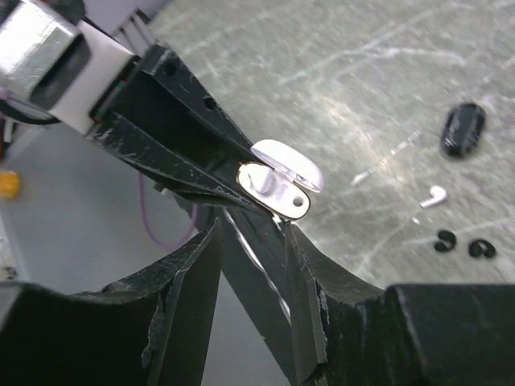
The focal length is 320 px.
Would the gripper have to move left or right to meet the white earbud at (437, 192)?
The answer is right.
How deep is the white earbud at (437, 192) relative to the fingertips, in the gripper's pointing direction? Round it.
Roughly 17 centimeters ahead of the tips.
